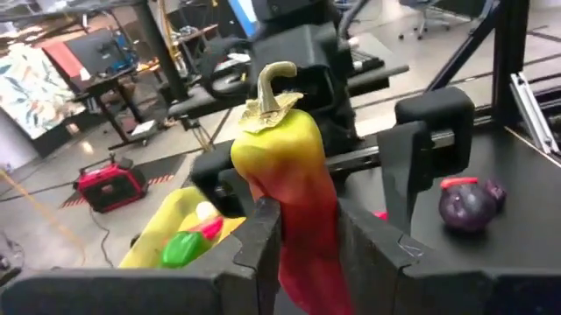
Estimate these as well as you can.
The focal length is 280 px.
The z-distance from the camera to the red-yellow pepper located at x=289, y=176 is 0.10 metres.
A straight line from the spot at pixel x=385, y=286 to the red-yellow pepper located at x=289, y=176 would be 0.05 metres long.
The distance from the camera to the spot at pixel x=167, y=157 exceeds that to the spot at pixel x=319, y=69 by 3.19 metres.
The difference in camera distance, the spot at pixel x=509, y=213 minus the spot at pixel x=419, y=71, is -2.58 metres.
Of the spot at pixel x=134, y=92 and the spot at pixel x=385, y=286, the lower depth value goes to the spot at pixel x=385, y=286.
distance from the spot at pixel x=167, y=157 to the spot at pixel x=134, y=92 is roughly 1.85 metres
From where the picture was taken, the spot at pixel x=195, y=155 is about 3.13 metres away.
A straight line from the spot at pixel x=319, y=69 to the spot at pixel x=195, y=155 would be 3.13 metres long.
